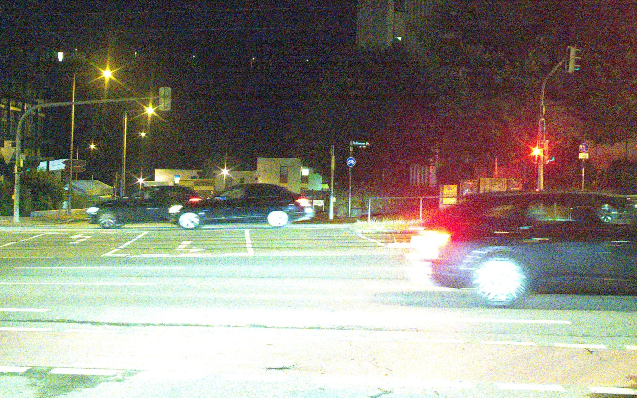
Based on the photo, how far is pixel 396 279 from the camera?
14.8 meters

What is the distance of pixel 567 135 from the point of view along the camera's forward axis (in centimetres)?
5144

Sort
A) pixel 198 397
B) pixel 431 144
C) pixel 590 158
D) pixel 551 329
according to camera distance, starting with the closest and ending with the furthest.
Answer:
pixel 198 397, pixel 551 329, pixel 590 158, pixel 431 144

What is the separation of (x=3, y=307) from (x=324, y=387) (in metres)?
6.37

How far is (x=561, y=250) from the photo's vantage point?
14563 millimetres

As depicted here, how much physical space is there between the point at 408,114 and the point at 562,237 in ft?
143

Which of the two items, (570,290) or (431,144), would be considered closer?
(570,290)

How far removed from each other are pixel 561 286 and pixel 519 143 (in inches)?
1505

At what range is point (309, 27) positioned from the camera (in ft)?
102

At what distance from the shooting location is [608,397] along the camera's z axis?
29.5 feet

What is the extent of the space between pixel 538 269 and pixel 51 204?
54154 millimetres

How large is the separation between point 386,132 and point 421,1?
18987mm

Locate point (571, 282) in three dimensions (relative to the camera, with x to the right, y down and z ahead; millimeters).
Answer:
(3098, 1018, 14451)

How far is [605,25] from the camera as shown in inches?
2105

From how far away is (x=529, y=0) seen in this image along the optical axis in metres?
51.9

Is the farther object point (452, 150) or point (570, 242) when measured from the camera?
point (452, 150)

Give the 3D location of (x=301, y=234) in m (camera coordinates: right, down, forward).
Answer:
(-0.47, 0.97, 32.48)

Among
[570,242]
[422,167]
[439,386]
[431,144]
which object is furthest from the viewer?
[422,167]

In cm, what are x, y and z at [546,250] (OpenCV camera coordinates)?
(280, 62, 1452)

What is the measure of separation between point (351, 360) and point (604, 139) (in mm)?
49738

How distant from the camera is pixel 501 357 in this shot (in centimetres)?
1082

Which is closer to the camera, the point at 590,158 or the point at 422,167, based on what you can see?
the point at 590,158

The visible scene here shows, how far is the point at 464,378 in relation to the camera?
31.3 feet
